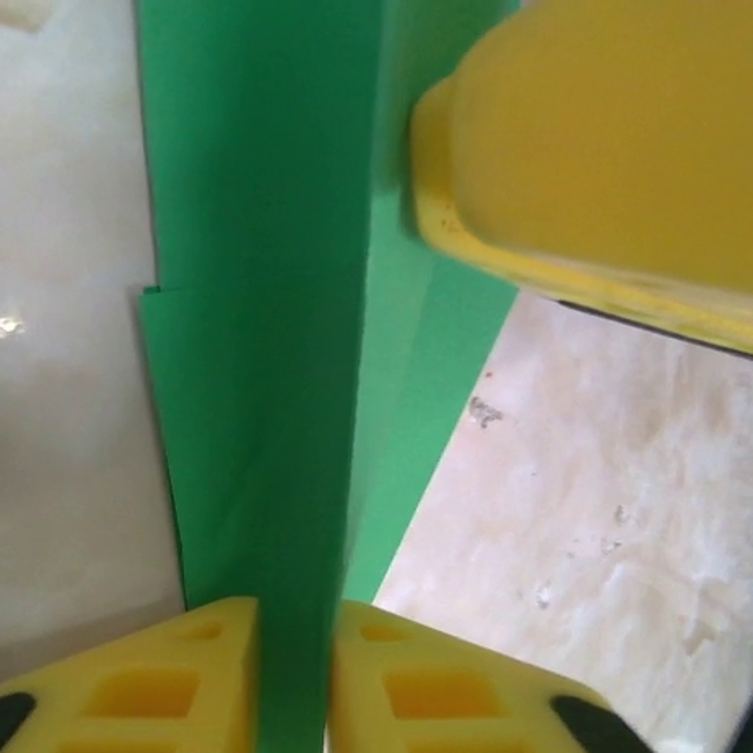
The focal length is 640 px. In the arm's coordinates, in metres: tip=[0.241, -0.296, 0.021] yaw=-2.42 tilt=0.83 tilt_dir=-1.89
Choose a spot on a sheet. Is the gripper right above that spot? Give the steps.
Sheet: at (269, 324)
Where the gripper would land: (294, 629)
Offset right in the picture ≈ -0.008 m
Offset up in the picture ≈ 0.044 m
Picture right, in the arm's axes = (cos(yaw), sin(yaw)) = (cos(-2.42), sin(-2.42)) = (-0.751, -0.661)
Picture up, in the arm's axes = (-sin(yaw), cos(yaw)) = (0.661, -0.751)
Move = offset right × picture right + offset up × picture up = -0.008 × (-0.751, -0.661) + 0.044 × (0.661, -0.751) = (0.035, -0.028) m
New position = tip + move = (0.241, -0.296) + (0.035, -0.028) = (0.276, -0.324) m
Length of the move = √(0.035² + (-0.028)²) = 0.045 m
Lined up (within 0.02 m)? 0.045 ≥ 0.02, so no
